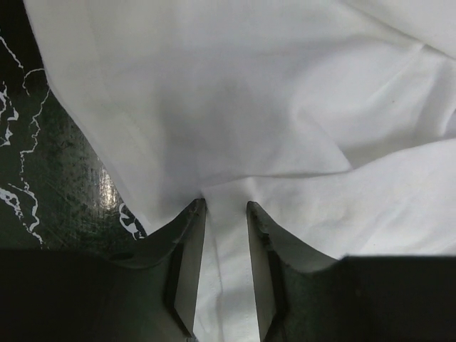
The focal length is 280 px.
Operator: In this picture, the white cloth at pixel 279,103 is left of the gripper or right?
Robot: Right.
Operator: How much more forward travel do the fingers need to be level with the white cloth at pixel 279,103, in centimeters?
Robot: 4 cm.
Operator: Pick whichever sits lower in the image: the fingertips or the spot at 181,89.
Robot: The fingertips.
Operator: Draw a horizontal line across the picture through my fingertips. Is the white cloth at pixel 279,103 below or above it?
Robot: Above.
